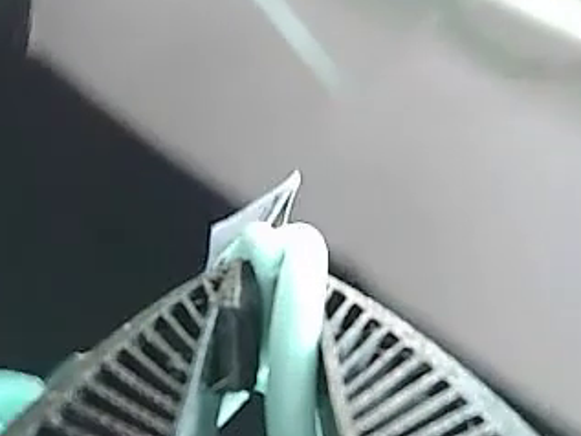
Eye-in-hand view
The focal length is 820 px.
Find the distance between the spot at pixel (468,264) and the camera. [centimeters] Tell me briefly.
Relative to the camera, the spot at pixel (468,264) sits at a depth of 59.2 cm.
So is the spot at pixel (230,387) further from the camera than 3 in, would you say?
Yes
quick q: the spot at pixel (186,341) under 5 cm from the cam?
No
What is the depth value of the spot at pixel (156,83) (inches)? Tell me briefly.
The spot at pixel (156,83) sits 29.8 in from the camera.
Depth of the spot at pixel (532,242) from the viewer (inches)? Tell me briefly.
From where the picture was taken, the spot at pixel (532,242) is about 21.5 in away.
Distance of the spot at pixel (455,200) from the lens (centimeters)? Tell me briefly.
Looking through the camera, the spot at pixel (455,200) is about 57.6 cm away.
